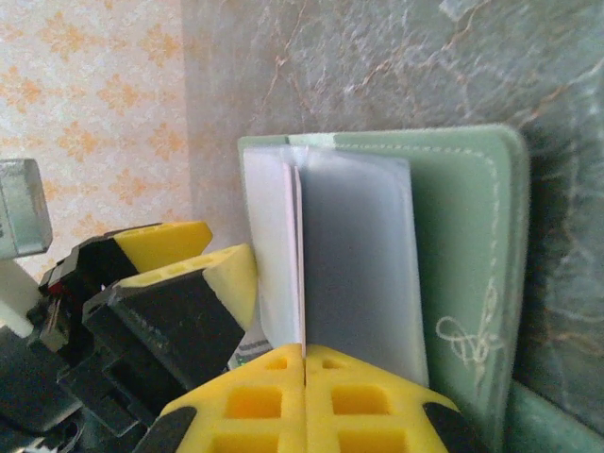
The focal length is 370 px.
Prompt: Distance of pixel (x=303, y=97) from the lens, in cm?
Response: 14cm

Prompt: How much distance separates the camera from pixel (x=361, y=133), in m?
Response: 0.09m

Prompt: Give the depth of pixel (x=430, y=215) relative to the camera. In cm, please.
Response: 7cm

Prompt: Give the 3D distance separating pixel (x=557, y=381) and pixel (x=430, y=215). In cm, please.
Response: 3cm

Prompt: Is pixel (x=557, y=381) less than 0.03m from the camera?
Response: No

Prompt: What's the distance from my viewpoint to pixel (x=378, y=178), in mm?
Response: 82mm

